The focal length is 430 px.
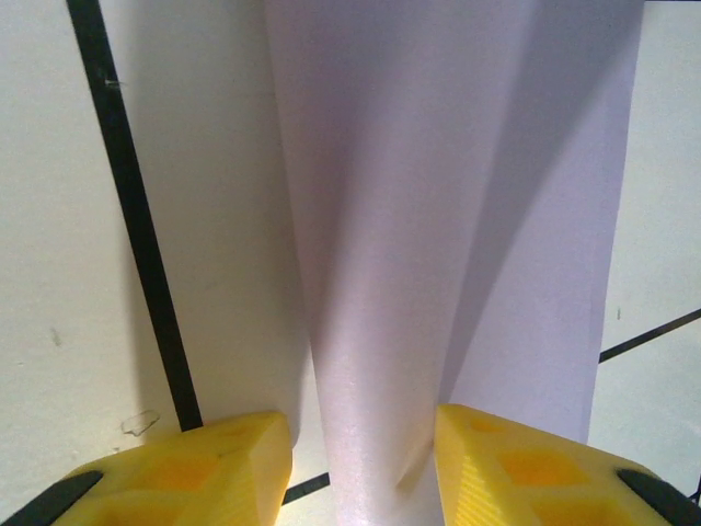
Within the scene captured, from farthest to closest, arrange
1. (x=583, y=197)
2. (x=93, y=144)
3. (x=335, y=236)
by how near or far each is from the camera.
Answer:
(x=583, y=197)
(x=335, y=236)
(x=93, y=144)

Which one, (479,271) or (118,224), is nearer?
(118,224)

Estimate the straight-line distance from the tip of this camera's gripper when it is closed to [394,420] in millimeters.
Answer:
13

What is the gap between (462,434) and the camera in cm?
7.5

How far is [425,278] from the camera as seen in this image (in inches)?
3.79

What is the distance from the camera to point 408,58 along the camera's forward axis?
0.264ft

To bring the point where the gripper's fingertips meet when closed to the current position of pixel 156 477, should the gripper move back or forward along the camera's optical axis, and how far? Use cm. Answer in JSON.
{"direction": "back", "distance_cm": 2.8}

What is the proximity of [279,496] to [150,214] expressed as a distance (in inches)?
2.51

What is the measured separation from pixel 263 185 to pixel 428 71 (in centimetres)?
3.9

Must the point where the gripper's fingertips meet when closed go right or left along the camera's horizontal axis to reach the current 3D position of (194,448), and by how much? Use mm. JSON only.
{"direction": "left", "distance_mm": 27}

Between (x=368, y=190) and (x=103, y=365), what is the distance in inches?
2.21

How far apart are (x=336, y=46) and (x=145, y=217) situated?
4.3 centimetres

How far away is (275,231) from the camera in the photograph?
7.9 centimetres

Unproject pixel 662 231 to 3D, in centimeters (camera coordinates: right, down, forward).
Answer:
(9.6, -1.0, 13.1)

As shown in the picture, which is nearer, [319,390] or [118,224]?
[118,224]

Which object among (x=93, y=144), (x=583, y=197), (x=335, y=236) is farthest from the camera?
(x=583, y=197)

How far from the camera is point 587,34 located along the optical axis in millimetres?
97

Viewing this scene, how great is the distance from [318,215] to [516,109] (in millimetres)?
51

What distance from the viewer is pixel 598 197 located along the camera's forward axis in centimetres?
11.4

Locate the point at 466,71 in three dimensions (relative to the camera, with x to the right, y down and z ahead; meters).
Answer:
(0.024, -0.039, 0.087)

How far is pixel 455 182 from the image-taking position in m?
0.093

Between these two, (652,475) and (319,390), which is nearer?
(652,475)

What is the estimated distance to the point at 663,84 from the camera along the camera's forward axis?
11.3 centimetres

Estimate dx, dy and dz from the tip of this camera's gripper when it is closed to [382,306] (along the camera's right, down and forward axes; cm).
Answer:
(0.6, -2.5, -0.1)

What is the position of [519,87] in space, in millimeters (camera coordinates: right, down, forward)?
(37, -39, 93)

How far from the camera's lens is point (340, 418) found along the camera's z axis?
0.096 metres
